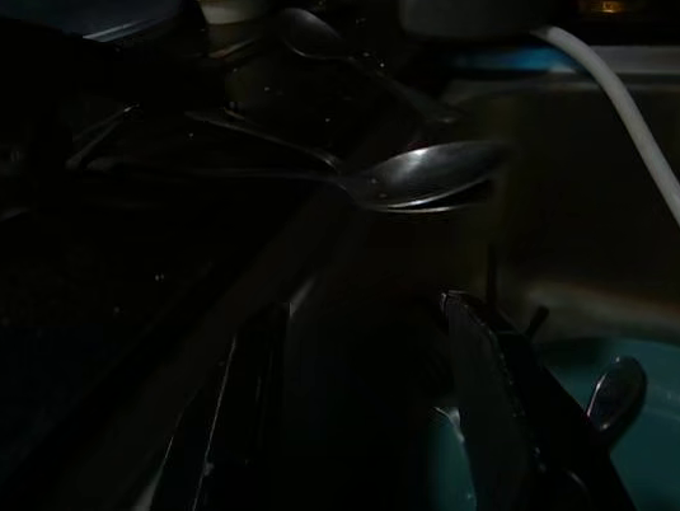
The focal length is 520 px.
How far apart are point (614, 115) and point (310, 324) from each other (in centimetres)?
24.9

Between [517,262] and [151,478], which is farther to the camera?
[517,262]

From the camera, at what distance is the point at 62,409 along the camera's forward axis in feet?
0.457

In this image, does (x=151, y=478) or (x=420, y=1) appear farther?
(x=420, y=1)

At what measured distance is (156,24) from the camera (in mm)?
461

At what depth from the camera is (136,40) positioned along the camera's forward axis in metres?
0.451

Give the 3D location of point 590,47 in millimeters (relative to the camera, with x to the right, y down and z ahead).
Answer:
(166, -138, 336)

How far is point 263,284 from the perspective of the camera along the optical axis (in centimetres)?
19.2

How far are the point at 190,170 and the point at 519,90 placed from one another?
0.232m

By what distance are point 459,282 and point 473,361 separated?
282 mm

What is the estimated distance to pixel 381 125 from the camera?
273 mm

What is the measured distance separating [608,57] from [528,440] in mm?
339

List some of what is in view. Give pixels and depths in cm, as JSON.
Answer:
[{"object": "teal plate", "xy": [669, 446], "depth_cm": 25.3}]

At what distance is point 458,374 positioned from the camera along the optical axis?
0.101 meters

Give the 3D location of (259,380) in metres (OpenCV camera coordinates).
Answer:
(-0.012, 0.019, 0.079)

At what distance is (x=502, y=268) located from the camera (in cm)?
37.8

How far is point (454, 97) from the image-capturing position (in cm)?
35.0

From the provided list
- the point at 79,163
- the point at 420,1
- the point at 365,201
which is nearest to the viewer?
the point at 365,201
